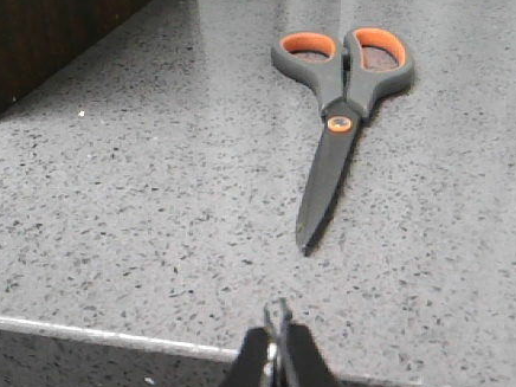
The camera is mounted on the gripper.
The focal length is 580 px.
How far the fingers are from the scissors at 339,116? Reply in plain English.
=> Straight-line range from the fingertips to the scissors at 339,116: 173 mm.
